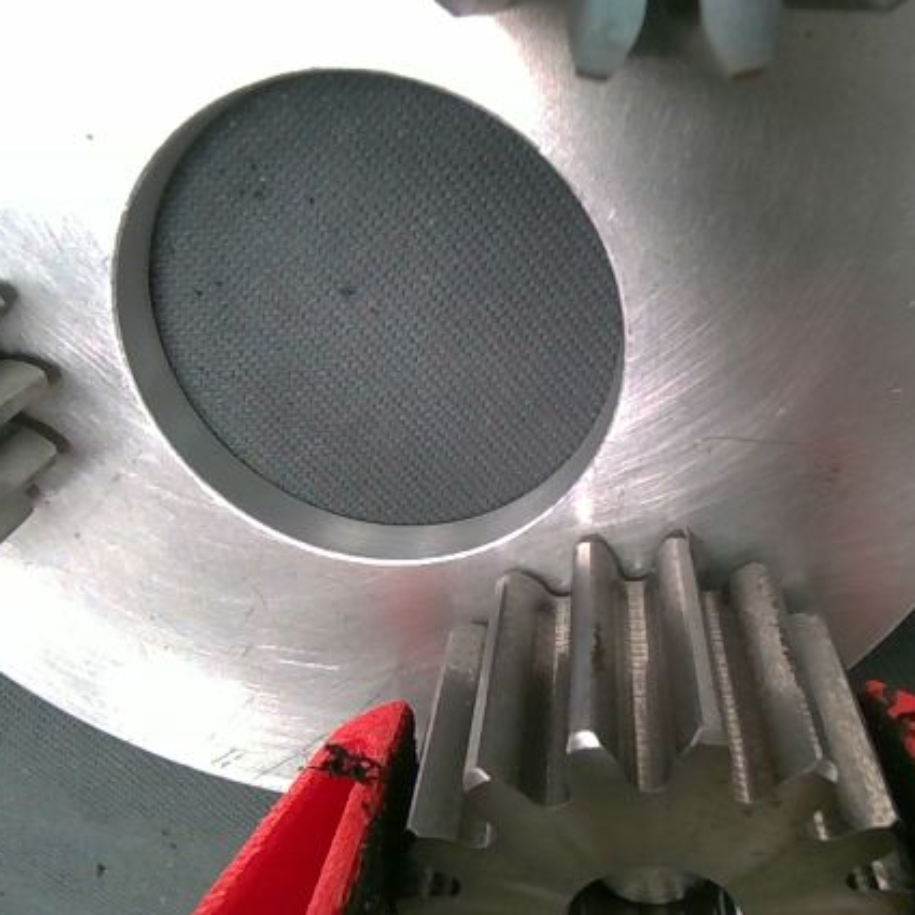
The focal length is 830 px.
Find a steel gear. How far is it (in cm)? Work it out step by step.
Position in the image: (653, 814)
Endpoints: (418, 784), (881, 776)
Apparent size = sqrt((881 - 418)^2 + (784 - 776)^2) = 463 px
Physical size: about 4.3 cm
Distance = focal length * physical size / apparent size = 830 * 4.3 / 463 = 7.7 cm
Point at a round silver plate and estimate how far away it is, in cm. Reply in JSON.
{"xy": [845, 233], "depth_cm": 7.4}
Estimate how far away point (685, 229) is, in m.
0.075
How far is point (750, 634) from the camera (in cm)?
8.7
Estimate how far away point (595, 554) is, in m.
0.091
